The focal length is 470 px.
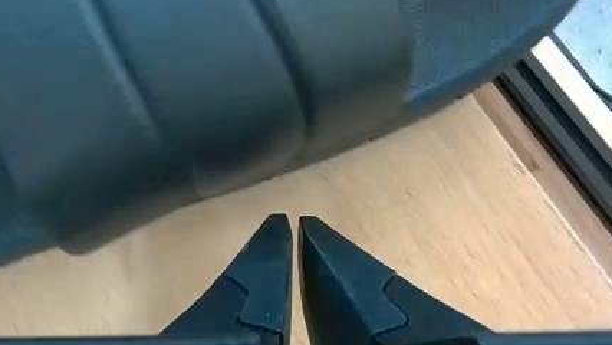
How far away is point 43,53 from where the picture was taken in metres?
0.08

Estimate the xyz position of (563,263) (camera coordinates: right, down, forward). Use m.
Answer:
(0.143, 0.051, 0.276)

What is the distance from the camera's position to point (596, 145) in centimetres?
27.9

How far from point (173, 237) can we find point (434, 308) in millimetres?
248

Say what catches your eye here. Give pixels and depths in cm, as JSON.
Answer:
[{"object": "strap", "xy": [175, 56], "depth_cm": 8.1}]

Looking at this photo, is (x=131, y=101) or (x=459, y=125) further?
(x=459, y=125)

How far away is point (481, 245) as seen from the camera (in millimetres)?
280

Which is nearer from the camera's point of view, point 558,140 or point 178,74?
point 178,74

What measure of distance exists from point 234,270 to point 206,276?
8.94 inches

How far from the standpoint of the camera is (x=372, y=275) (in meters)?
0.08

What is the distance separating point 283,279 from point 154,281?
242 millimetres

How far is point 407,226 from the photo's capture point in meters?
0.28

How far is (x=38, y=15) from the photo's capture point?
0.08 m

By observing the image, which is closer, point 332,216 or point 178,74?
point 178,74

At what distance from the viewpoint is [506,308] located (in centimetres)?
27.6

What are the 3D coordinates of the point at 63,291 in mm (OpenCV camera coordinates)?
(-159, 78, 294)

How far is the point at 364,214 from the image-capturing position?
286 millimetres

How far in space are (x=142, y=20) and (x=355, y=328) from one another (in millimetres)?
62
